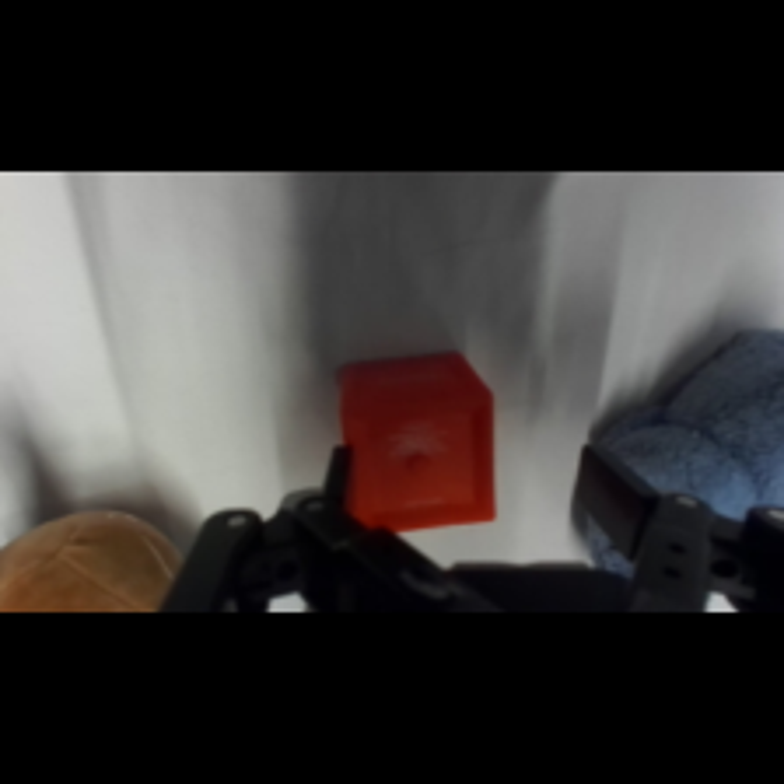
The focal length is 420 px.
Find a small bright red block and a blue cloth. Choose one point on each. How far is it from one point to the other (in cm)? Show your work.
Small bright red block: pixel (418, 435), depth ~ 16.3 cm
Blue cloth: pixel (715, 439), depth ~ 17.3 cm
Gap in the image plane ~ 12.2 cm
Depth gap = 17.3 - 16.3 = 1.0 cm
Straight-line distance = sqrt(gap in the image plane**2 + depth gap**2) = sqrt(12.2**2 + 1.0**2) = 12.2 cm
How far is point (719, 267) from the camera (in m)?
0.193
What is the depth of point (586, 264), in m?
0.189
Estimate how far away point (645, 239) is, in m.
0.187
